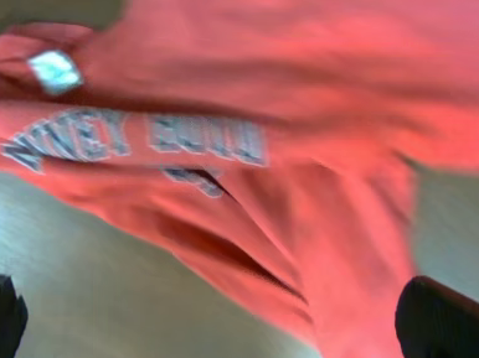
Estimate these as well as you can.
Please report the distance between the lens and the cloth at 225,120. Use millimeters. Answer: 329mm
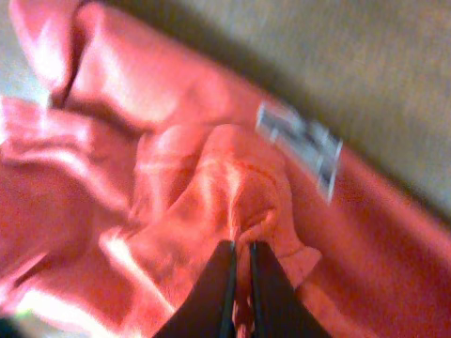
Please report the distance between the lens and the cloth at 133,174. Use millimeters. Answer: 138mm
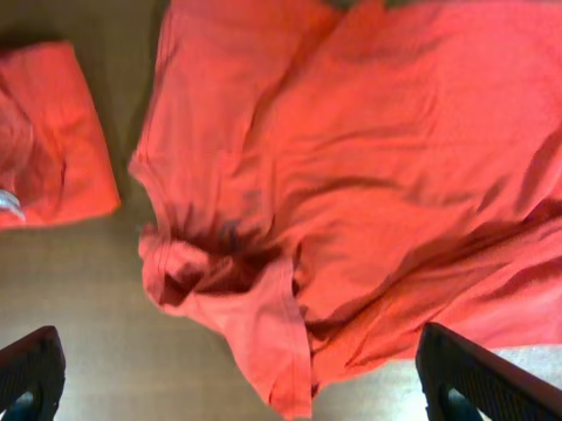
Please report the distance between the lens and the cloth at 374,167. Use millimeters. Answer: 418mm
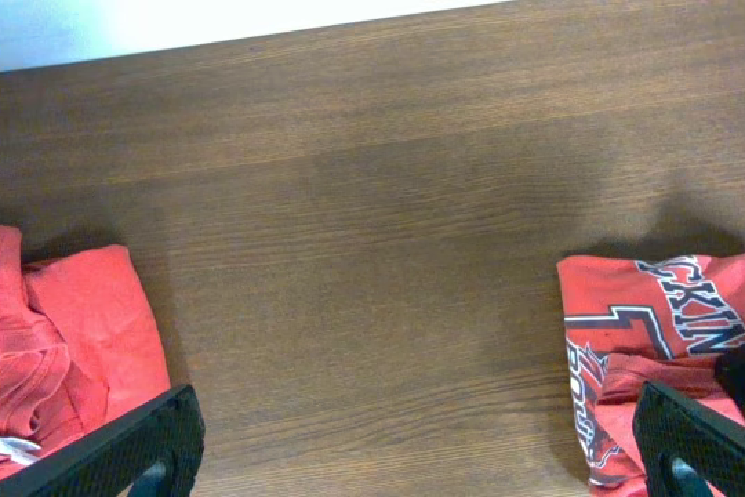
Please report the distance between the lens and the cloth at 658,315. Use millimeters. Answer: 339mm
